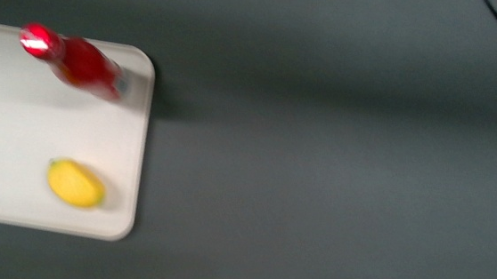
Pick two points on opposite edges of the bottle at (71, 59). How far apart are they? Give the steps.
Real size ≈ 4.8 cm
Opposite edges: (63, 81), (81, 37)
Size in pixels = √((81 − 63)² + (81 − 37)²) = 48 px
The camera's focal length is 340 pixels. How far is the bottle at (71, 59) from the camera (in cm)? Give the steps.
Depth = focal length × real size ÷ size in pixels = 340 × 4.8 ÷ 48 = 34.0 cm
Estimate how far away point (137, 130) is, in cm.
47.9
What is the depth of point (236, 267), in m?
0.50
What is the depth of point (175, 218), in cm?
49.2
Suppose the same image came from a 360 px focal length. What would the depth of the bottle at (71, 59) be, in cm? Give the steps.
Depth = focal length × real size ÷ size in pixels = 360 × 4.8 ÷ 48 = 36.0 cm
